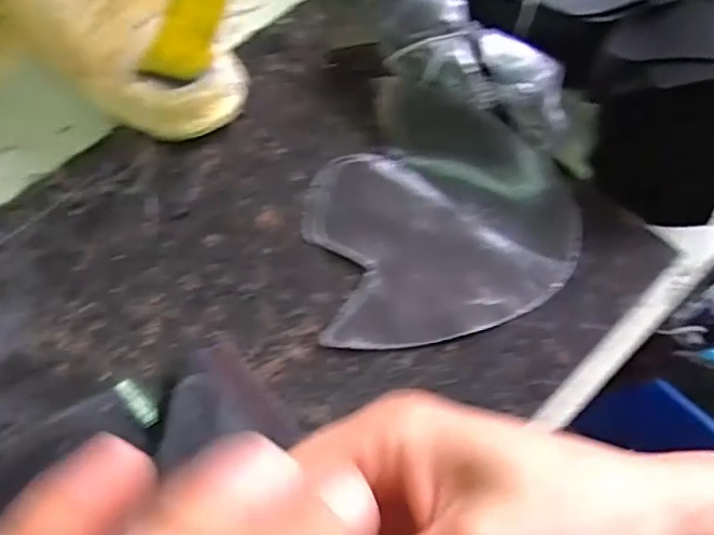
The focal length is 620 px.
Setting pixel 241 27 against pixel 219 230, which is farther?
pixel 241 27

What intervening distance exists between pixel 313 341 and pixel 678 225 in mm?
258

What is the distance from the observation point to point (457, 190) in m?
0.428

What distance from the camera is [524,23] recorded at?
1.485 feet

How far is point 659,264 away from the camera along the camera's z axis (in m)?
0.417

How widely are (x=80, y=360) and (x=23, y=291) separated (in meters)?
0.066

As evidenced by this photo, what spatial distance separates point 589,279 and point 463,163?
0.381 feet

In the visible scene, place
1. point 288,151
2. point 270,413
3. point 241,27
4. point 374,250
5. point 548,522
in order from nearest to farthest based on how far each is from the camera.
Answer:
point 548,522 < point 270,413 < point 374,250 < point 288,151 < point 241,27

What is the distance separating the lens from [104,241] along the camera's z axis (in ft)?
1.399

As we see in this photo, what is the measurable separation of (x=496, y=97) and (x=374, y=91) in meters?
0.092

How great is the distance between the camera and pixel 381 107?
1.495 ft

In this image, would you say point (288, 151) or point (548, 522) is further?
point (288, 151)

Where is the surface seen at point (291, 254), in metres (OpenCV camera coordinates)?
(-0.044, -0.009, 0.417)

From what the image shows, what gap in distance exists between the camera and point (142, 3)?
1.463 feet

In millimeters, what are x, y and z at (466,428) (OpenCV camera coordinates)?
(34, 50, 190)

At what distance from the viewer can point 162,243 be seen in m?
0.424

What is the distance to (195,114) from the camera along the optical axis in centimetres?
44.0

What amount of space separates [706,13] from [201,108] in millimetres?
336

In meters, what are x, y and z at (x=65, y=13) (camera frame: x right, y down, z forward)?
(-0.197, -0.172, 0.419)

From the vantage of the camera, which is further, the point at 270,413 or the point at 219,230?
the point at 219,230

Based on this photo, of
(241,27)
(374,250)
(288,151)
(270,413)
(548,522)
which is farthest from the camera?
(241,27)

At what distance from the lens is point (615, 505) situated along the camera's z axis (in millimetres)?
179

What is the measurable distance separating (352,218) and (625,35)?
0.209 metres
